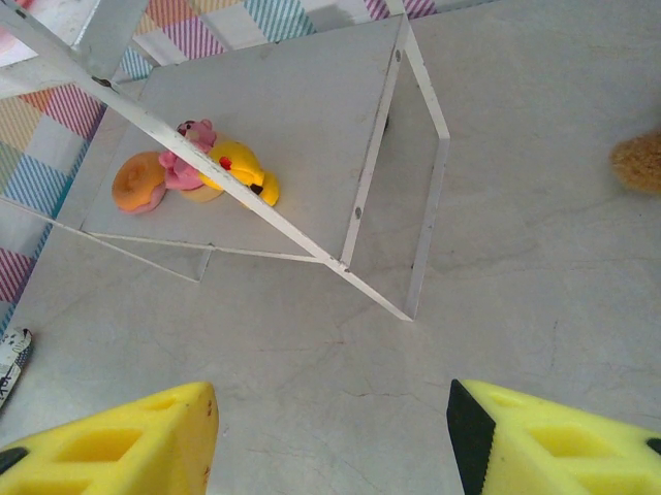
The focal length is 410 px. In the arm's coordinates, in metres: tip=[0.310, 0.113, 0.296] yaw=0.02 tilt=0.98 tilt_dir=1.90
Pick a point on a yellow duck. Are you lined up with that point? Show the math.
Yellow duck: pixel (232, 155)
Going straight down, the gripper lands at: (474, 431)
Error right in the image ~ -0.098 m
Error up in the image ~ 0.156 m
Image right, in the arm's axes = (cos(yaw), sin(yaw)) = (cos(0.02), sin(0.02)) = (1.000, 0.020)
Image up, in the arm's axes = (-sin(yaw), cos(yaw)) = (-0.020, 1.000)
Move = error right * image right + error up * image up = -0.098 * (1.000, 0.020) + 0.156 * (-0.020, 1.000) = (-0.101, 0.154) m
Goal = tip + move = (0.310, 0.113) + (-0.101, 0.154) = (0.209, 0.267) m
Distance to move = sqrt((-0.101)**2 + 0.154**2) = 0.184 m
Lined up (within 0.02 m)? 0.184 >= 0.02, so no
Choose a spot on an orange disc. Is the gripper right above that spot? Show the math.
Orange disc: pixel (140, 174)
Going straight down, the gripper lands at: (474, 431)
Error right in the image ~ -0.223 m
Error up in the image ~ 0.201 m
Image right, in the arm's axes = (cos(yaw), sin(yaw)) = (cos(0.02), sin(0.02)) = (1.000, 0.020)
Image up, in the arm's axes = (-sin(yaw), cos(yaw)) = (-0.020, 1.000)
Move = error right * image right + error up * image up = -0.223 * (1.000, 0.020) + 0.201 * (-0.020, 1.000) = (-0.227, 0.197) m
Goal = tip + move = (0.310, 0.113) + (-0.227, 0.197) = (0.083, 0.310) m
Distance to move = sqrt((-0.227)**2 + 0.197**2) = 0.301 m
Lined up (within 0.02 m)? 0.301 >= 0.02, so no
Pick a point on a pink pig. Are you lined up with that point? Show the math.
Pink pig: pixel (182, 177)
Going straight down, the gripper lands at: (474, 431)
Error right in the image ~ -0.162 m
Error up in the image ~ 0.172 m
Image right, in the arm's axes = (cos(yaw), sin(yaw)) = (cos(0.02), sin(0.02)) = (1.000, 0.020)
Image up, in the arm's axes = (-sin(yaw), cos(yaw)) = (-0.020, 1.000)
Move = error right * image right + error up * image up = -0.162 * (1.000, 0.020) + 0.172 * (-0.020, 1.000) = (-0.165, 0.169) m
Goal = tip + move = (0.310, 0.113) + (-0.165, 0.169) = (0.145, 0.282) m
Distance to move = sqrt((-0.165)**2 + 0.169**2) = 0.236 m
Lined up (within 0.02 m)? 0.236 >= 0.02, so no
